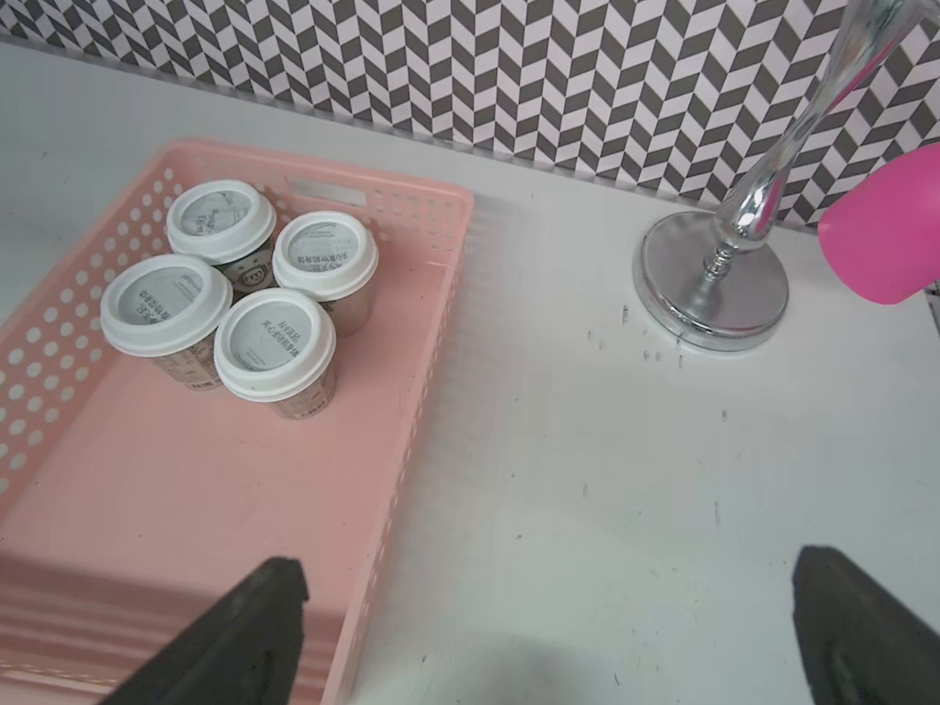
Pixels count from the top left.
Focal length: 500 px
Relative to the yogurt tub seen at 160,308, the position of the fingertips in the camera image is lower.
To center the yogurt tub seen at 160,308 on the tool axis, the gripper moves 24 centimeters left and 8 centimeters down.
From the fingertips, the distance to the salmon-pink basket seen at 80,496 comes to 38 centimeters.
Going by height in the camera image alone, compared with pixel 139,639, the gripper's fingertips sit higher.
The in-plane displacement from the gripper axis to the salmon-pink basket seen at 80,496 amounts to 29 centimeters left and 17 centimeters down.
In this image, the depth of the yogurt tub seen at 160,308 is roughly 33 centimeters.
